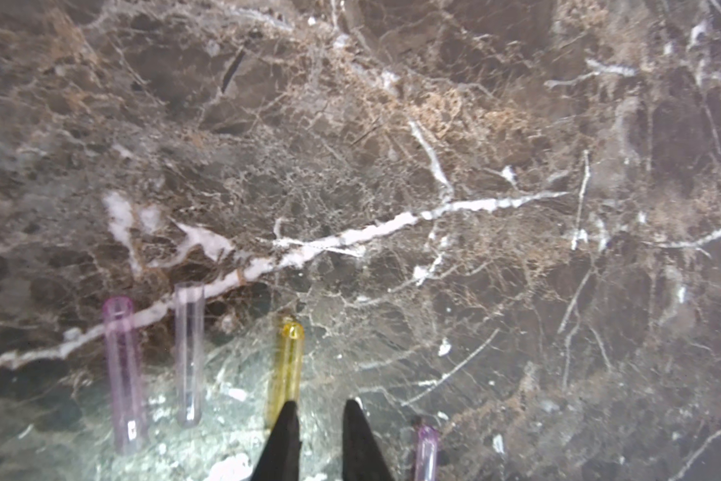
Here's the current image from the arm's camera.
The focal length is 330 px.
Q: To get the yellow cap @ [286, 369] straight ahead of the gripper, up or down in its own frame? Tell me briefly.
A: Go down.
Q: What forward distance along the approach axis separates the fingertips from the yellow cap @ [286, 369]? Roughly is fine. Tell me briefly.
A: About 35 millimetres, forward only.
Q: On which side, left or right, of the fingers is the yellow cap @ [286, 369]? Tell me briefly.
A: Left, as far as I can tell.
